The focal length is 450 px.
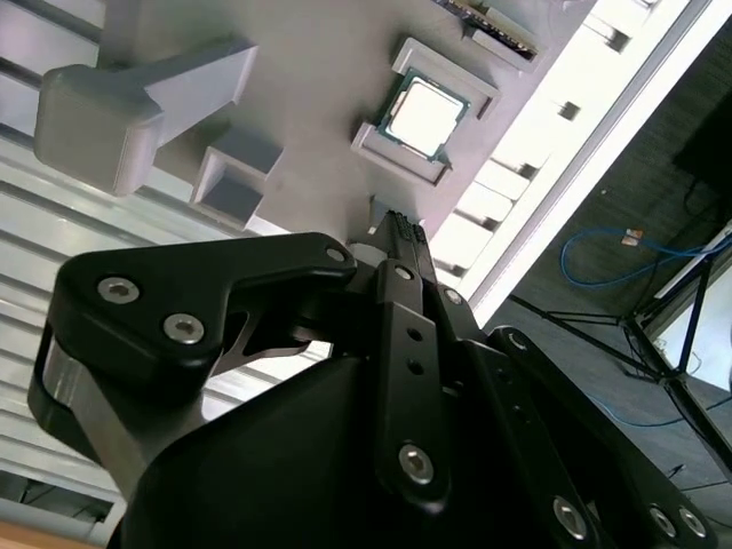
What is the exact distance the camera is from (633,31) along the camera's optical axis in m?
0.233

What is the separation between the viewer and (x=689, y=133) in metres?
1.074

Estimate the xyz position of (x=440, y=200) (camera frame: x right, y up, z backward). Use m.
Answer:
(0.047, 0.044, -0.280)

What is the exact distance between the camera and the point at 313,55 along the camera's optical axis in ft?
0.786

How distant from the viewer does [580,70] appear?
0.799 ft

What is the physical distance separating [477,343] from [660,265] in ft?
4.632

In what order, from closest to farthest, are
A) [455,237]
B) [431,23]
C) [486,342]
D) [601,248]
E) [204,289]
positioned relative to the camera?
[204,289]
[486,342]
[431,23]
[455,237]
[601,248]

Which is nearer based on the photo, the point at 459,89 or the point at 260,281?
the point at 260,281

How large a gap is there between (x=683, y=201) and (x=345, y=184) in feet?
4.049

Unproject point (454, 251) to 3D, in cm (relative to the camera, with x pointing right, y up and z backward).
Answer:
(6.0, 1.4, -30.5)

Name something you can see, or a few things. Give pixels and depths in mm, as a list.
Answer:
- cpu [426,112]: 239 mm

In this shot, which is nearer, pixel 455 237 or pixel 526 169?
pixel 526 169

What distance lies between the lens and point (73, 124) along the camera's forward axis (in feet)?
0.404

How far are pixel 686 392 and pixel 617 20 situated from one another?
1.033m

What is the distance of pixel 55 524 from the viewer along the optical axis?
2.689 ft

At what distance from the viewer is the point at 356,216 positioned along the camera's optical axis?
288 mm

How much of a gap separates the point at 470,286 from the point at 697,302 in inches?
40.07

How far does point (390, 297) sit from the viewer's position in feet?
0.349
